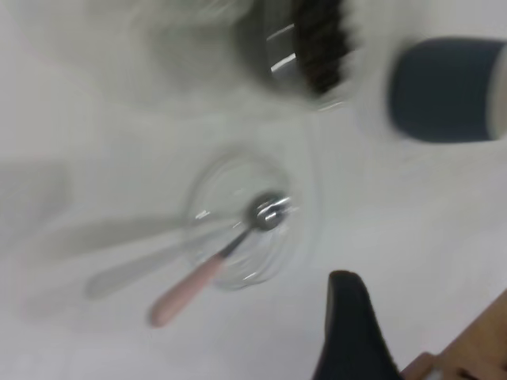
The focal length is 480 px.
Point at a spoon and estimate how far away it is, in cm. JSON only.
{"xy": [268, 210], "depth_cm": 34.9}
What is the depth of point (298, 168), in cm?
36.7
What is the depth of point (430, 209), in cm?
55.6
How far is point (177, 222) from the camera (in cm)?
29.1
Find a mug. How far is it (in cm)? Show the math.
Location: (447, 86)
Edge pixels: (447, 38), (447, 142)
Size in pixels = 142 − 38 = 104 px
True size ≈ 8.9 cm
Distance from the camera = focal length × true size / size in pixels = 480 × 8.9 / 104 = 41.1 cm
